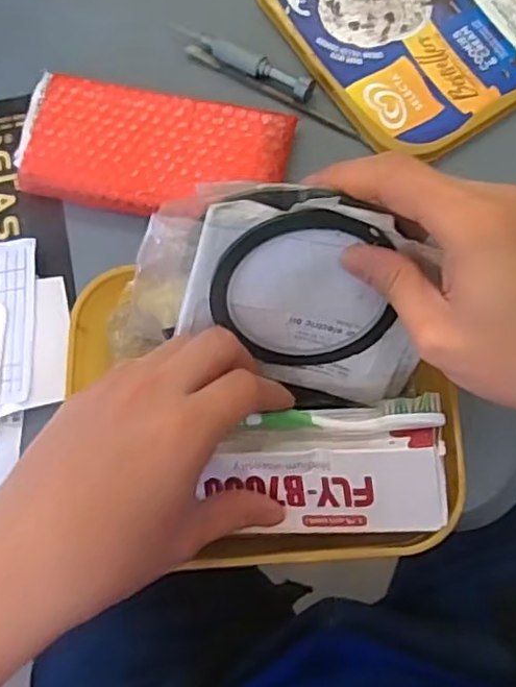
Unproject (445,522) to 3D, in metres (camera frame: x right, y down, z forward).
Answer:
(0.091, 0.086, 0.324)

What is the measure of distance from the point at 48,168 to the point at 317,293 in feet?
0.713

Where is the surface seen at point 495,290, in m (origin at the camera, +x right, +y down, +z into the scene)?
(0.091, -0.020, 0.249)

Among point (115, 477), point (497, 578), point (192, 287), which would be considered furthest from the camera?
point (497, 578)

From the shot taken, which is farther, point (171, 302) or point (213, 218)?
point (171, 302)

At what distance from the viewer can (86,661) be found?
0.488m

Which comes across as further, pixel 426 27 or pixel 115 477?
pixel 426 27

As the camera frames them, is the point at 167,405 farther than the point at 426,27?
No

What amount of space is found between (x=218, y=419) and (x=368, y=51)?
300 mm

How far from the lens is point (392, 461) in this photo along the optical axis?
320mm

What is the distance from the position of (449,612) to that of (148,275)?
33.9 cm

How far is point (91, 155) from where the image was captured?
43.9 cm

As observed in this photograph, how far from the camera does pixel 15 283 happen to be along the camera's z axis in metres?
0.433

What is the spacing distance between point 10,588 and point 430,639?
12.91 inches

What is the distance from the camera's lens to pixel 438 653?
0.468 metres

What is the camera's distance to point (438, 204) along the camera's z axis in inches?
10.11

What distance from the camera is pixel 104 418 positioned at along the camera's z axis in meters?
0.281

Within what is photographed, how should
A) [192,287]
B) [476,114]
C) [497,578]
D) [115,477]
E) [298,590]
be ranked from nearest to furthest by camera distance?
1. [115,477]
2. [192,287]
3. [476,114]
4. [497,578]
5. [298,590]

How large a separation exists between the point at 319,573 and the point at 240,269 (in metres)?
0.387

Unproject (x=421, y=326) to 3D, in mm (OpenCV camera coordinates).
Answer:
(69, -7, 278)

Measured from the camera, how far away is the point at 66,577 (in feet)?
0.848

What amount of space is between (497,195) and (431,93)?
0.221 meters

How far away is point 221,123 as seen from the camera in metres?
0.435
